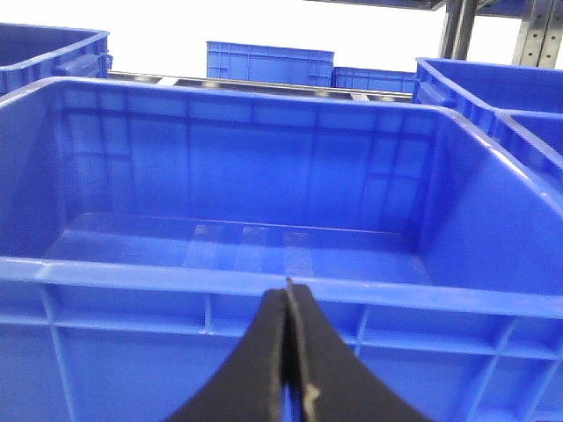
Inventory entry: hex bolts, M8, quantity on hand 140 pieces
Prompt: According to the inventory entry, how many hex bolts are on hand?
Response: 140 pieces

Prompt: lateral offset of the point located at <263, 280> from the gripper fingers? [millimetres] A rough figure will do. Answer in a sentence.
Response: That's 9 mm left.

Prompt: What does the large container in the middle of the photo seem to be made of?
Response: Plastic

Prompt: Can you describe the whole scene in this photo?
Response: A large blue bin, open at the top and front and with nothing visible inside, fills most of the view. More blue bins can be seen behind it and to the sides, against a bright white background. The dark tip of a gripper points up from the bottom edge of the photo.

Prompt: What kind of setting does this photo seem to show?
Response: A rack or storage area of bins

